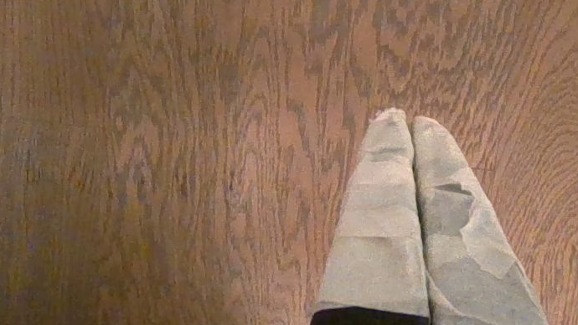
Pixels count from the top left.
Q1. Please tell me the depth of point [163, 46] as seen from the camera. [centimetres] Tell me briefly.
A1. It's about 53.6cm away.

Q2. What's the range from the camera to point [75, 121] in centimetres? Tell me briefly.
A2. Approximately 55.4cm.

Q3. depth from camera for point [209, 11]
[centimetres] Tell me briefly.
A3. It's about 52.8cm away.

Q4. What's the depth of point [46, 31] in this frame in centimetres? Tell me briefly.
A4. Estimated at 54.5cm.

